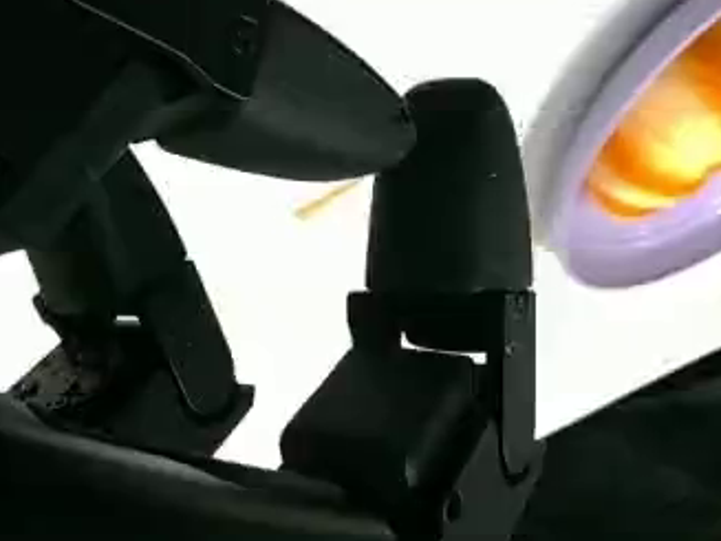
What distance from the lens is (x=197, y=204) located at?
0.939 feet

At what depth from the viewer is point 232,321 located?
13.50 inches

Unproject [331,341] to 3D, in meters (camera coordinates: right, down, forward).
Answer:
(-0.012, 0.032, 0.386)

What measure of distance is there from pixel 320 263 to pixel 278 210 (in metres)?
0.040

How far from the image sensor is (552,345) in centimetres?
50.3

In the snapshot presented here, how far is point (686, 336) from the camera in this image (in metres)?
0.602

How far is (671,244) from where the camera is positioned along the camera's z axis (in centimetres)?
43.5

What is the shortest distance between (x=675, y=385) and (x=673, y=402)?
0.093 feet

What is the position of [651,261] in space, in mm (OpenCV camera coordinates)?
(147, -4, 430)

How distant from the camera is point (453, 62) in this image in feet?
0.956

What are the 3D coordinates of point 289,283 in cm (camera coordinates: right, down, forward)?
(-2.7, 0.6, 34.0)

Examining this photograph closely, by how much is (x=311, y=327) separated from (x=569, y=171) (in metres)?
0.125

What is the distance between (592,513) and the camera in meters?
0.951

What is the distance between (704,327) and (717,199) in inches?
7.73

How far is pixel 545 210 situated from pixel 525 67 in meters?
0.089

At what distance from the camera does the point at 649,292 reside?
20.11 inches

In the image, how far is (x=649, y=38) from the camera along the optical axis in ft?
1.015

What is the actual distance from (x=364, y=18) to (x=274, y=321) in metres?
0.138
